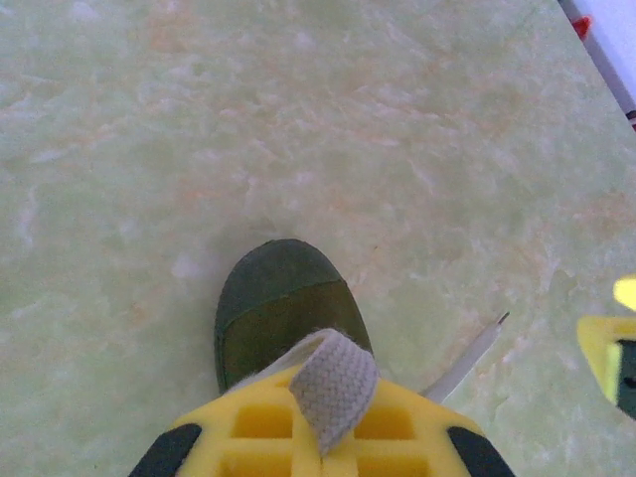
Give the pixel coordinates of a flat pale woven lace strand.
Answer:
(333, 383)

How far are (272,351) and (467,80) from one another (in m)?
0.384

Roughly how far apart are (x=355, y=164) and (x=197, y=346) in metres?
0.200

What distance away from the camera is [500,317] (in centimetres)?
34.9

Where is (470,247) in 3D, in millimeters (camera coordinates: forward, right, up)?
(364, 142, -9)

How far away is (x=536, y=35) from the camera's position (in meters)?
0.535

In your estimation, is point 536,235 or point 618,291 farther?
point 536,235

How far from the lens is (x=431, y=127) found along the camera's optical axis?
39.9cm

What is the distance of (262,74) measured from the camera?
344 mm

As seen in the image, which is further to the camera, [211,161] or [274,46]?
[274,46]

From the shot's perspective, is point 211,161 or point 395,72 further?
point 395,72

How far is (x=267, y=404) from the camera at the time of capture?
71 millimetres

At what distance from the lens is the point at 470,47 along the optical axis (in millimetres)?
471

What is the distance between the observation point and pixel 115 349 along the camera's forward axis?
236mm

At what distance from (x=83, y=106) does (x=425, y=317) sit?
12.03 inches

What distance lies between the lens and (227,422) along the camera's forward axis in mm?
65

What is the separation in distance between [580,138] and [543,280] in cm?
22.8

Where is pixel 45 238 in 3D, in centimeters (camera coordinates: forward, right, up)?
(24.2, -17.1, 0.0)
